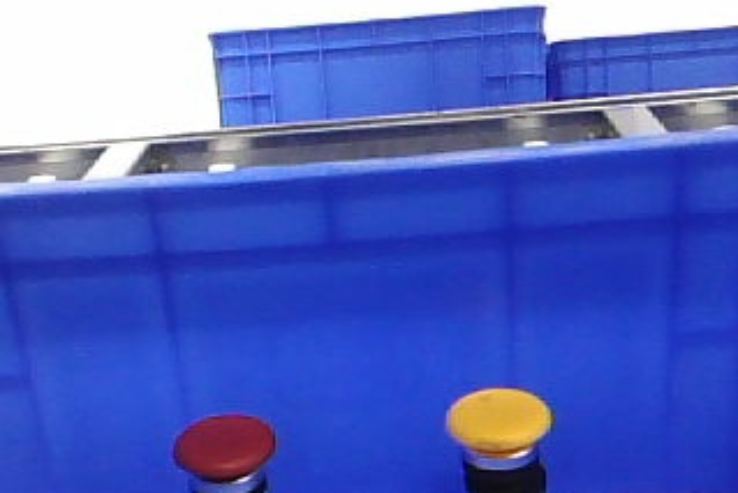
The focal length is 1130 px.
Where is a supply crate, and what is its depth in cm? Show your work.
Position in the image: (454, 61)
Edge pixels: (217, 81), (544, 53)
Apparent size = sqrt((544 - 217)^2 + (81 - 53)^2) = 328 px
Real size: about 39.5 cm
Depth = focal length * real size / apparent size = 1130 * 39.5 / 328 = 136.1 cm
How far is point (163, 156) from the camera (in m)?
1.05
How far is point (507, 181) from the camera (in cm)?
42.8
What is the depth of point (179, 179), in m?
0.44
